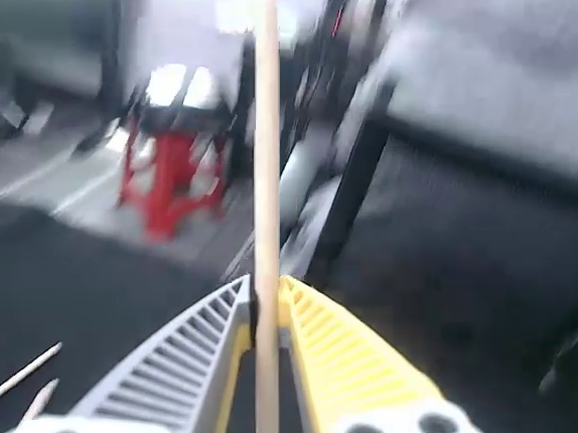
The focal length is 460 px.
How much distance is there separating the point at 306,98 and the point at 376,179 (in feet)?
2.669

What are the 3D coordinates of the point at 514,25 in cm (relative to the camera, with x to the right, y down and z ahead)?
(31.3, -26.5, 63.3)

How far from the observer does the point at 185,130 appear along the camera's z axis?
4.934 ft

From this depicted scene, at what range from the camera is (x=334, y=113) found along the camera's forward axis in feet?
4.237

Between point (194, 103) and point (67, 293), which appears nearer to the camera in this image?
point (67, 293)

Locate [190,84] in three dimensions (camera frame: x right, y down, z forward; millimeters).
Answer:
(-339, -458, 1566)

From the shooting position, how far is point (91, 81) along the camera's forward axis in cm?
221.9

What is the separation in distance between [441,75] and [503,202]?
24.4 cm

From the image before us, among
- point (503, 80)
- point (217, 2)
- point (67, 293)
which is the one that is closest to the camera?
point (67, 293)

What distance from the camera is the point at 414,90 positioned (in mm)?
672

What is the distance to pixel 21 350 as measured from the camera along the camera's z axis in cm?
40.6

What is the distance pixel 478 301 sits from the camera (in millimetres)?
634

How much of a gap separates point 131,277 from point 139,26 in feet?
6.215

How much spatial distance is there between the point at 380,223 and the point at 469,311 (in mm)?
197

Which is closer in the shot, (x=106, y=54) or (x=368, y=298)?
(x=368, y=298)

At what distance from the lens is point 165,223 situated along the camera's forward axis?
162.7 cm

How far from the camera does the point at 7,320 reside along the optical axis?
42.7cm
